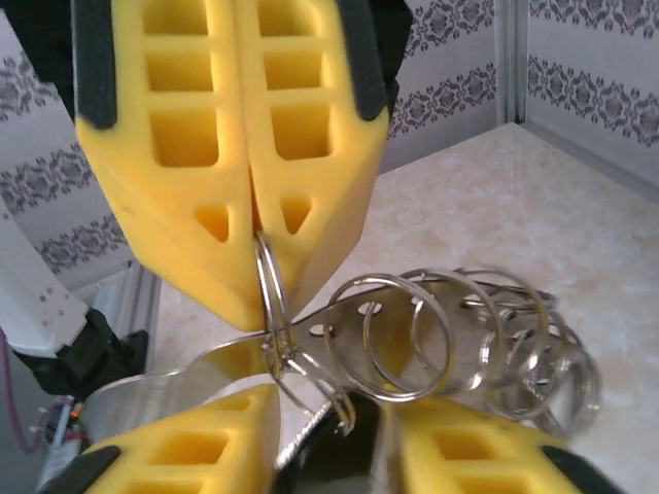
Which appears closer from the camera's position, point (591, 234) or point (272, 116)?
point (272, 116)

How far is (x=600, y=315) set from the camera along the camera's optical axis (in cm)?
42.8

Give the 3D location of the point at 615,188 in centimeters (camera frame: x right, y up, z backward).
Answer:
(39.7, 8.7, -55.7)

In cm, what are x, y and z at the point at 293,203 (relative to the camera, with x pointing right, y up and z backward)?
(-0.6, 0.8, -6.5)

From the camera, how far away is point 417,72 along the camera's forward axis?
2.340 ft

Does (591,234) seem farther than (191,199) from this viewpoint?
Yes

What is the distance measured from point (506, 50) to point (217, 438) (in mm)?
823

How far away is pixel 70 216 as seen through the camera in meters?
0.707

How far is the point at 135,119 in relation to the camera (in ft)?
0.205

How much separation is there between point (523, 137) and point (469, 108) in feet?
0.410

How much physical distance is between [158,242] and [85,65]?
30mm

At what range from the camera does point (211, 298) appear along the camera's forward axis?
6.9 cm

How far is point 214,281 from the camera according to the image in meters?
0.063

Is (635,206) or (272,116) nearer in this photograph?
(272,116)

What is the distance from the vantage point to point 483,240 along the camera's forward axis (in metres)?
0.559

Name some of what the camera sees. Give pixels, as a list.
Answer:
- keyring [443, 329]

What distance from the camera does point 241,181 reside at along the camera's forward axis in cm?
6.3

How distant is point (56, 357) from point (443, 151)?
0.668 metres
